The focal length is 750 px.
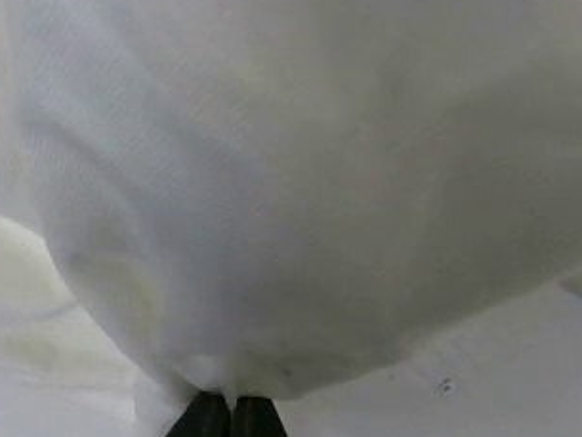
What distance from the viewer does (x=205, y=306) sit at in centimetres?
12.2

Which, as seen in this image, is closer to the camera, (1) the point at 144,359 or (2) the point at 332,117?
(2) the point at 332,117

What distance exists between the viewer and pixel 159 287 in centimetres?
12.4

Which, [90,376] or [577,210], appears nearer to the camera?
[577,210]

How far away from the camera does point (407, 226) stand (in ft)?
0.374

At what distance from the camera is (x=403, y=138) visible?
109 millimetres

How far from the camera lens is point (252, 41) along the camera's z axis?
10.0 centimetres

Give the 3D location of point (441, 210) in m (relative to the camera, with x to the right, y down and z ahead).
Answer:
(0.022, -0.001, 0.112)

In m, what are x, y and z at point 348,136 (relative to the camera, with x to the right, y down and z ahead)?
(0.008, -0.011, 0.108)

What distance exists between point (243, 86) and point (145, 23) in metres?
0.015

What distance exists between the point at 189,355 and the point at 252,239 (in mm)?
28

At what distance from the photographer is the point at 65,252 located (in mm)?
121

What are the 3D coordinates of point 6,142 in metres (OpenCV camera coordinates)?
(-0.043, -0.011, 0.114)

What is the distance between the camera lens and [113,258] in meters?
0.121

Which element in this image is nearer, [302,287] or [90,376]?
[302,287]

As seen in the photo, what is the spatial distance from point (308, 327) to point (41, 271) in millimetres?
49

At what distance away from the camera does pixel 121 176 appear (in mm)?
110

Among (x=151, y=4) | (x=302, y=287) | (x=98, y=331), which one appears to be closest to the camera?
(x=151, y=4)

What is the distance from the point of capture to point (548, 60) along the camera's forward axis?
10.0 cm

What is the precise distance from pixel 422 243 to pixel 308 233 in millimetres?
18

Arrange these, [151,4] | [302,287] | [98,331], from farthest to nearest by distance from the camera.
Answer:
[98,331] → [302,287] → [151,4]

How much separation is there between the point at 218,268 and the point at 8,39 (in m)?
0.044

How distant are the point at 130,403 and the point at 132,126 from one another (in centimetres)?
7.2
